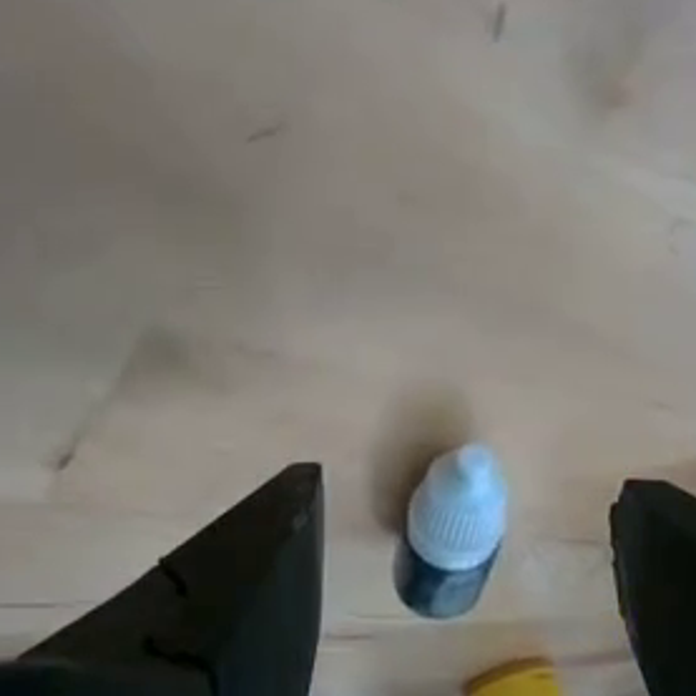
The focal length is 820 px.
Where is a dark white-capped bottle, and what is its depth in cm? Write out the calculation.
Pixel: (451, 541)
Edge pixels: (405, 520), (504, 541)
Size in the image = √((504 − 405)² + (541 − 520)²) = 101 px
Real size ≈ 1.8 cm
Distance = focal length × real size ÷ size in the image = 820 × 1.8 ÷ 101 = 14.6 cm
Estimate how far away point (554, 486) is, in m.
0.17
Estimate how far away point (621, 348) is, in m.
0.14
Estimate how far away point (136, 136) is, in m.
0.08
